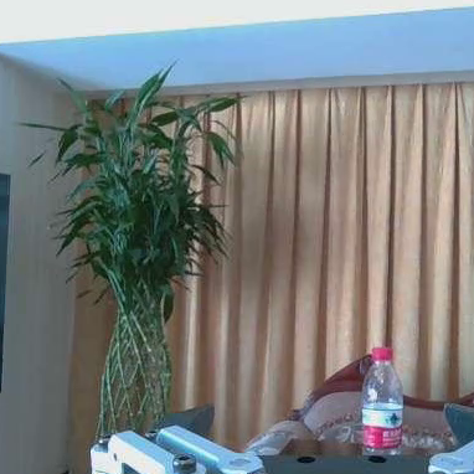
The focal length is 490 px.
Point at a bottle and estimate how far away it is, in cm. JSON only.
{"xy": [382, 392], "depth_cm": 73.5}
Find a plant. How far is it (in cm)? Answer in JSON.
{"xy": [143, 222], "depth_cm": 207.2}
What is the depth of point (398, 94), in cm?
269.6
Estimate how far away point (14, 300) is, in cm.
248.9
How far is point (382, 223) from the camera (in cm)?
267.0
